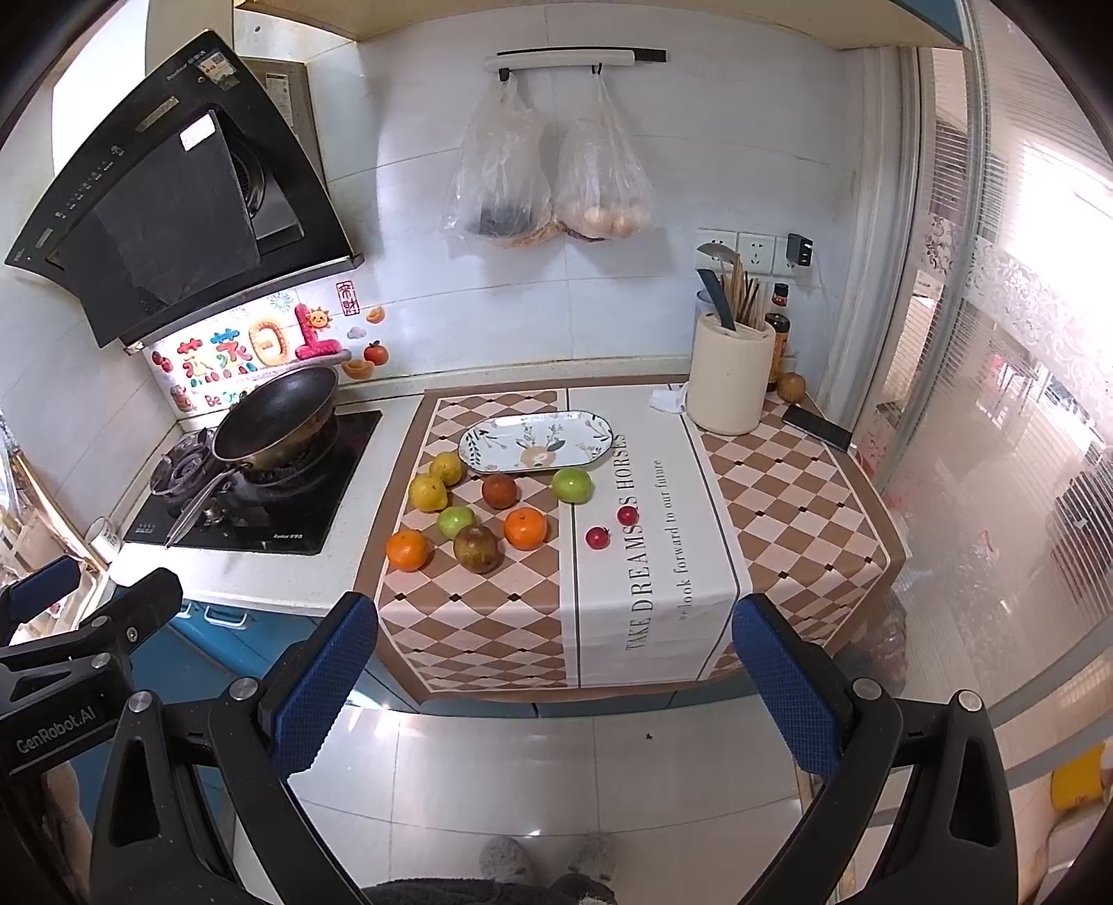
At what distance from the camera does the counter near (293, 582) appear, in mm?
Approximately 600 mm.
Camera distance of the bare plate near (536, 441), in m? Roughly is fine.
The depth is 0.80 m.
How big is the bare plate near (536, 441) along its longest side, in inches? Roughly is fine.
11 in end to end.
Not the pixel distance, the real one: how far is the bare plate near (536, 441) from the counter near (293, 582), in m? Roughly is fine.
Roughly 0.51 m in a straight line.
